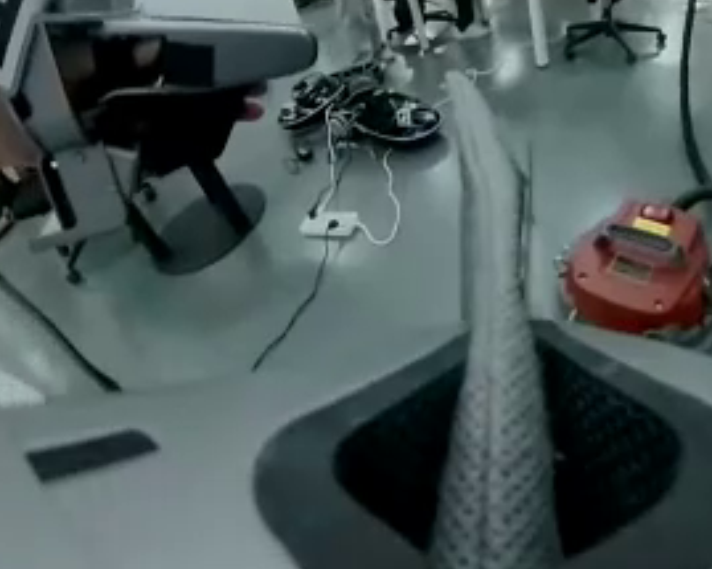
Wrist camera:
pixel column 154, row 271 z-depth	1857 mm
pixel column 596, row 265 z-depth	556 mm
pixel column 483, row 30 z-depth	2559 mm
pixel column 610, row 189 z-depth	1140 mm
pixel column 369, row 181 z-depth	1725 mm
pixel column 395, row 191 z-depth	1609 mm
